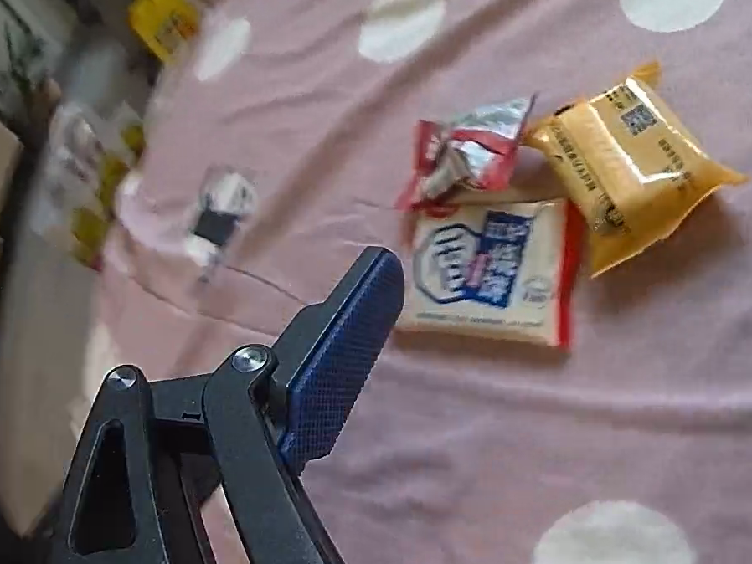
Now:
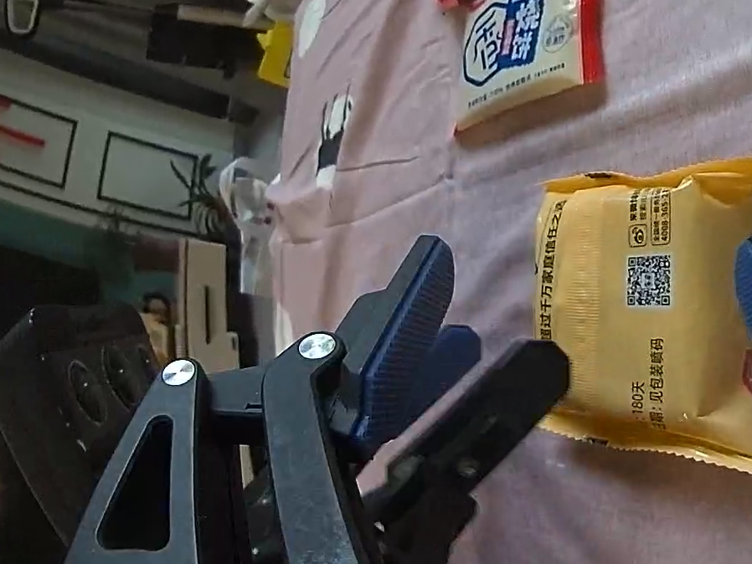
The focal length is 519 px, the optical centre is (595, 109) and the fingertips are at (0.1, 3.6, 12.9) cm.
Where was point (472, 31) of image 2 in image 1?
[430, 239]
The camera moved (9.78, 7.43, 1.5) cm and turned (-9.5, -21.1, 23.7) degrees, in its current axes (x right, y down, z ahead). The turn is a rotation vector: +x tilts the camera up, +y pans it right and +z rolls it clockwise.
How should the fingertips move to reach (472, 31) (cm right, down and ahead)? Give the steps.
Same point in image 1: (430, 239)
Lens distortion: small
Without the rotation = (430, 239) rotated by (9.5, 21.1, -23.7) degrees = (668, 163)
Disparity in x = 668 − 472 = 196 px
Pixels from centre = 668 − 595 = 73 px
Depth = (focal length × move right − pixels from centre × move ahead) ÷ disparity = (519 × 9.78 − 73 × 1.5) ÷ 196 = (5075.82 − 109.5) ÷ 196 = 4966.32 ÷ 196 = 25.3 cm
Right of the camera ≈ -6.2 cm
Down from the camera ≈ -3.9 cm
From the fingertips = (right, down, depth) − fingertips = (-6.2, -3.9, 25.3) − (0.1, 3.6, 12.9) = (-6.3, -7.5, 12.4) cm
Between the fingers? no
